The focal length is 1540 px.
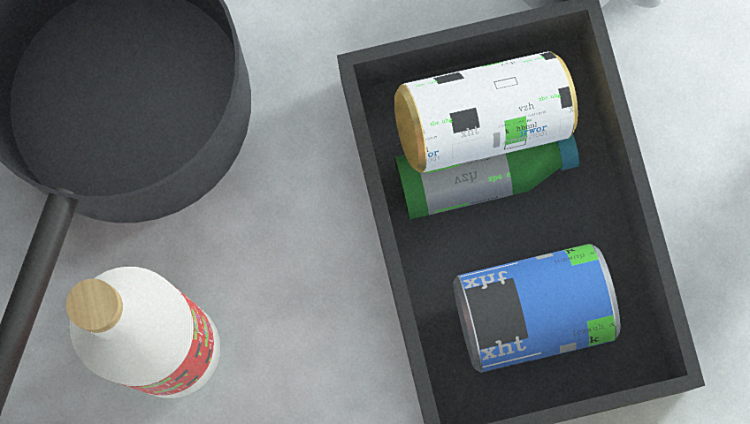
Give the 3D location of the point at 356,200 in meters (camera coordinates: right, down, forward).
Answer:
(-0.014, -0.009, 1.202)

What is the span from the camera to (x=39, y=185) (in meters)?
1.092

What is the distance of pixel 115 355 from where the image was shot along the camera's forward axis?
3.163 feet

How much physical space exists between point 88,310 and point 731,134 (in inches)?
21.97

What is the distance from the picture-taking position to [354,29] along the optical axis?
4.022 ft

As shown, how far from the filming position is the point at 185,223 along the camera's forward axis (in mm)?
1202

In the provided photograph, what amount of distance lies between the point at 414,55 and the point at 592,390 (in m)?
0.288

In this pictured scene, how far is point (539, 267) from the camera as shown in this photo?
112.3 cm

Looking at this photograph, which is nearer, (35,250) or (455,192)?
(35,250)

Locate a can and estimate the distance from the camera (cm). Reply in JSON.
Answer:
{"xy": [537, 307], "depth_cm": 110.7}

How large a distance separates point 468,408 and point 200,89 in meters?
0.326

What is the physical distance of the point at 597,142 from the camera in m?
1.203

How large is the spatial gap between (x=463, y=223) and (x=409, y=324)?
0.120 metres

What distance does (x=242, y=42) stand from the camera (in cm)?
122.6

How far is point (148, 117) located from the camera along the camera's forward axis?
3.979 feet

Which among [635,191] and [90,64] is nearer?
[635,191]

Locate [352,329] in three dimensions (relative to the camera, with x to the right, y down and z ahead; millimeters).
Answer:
(-17, 91, 1184)

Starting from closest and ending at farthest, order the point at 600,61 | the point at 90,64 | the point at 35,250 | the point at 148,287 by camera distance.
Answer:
the point at 148,287 < the point at 35,250 < the point at 600,61 < the point at 90,64
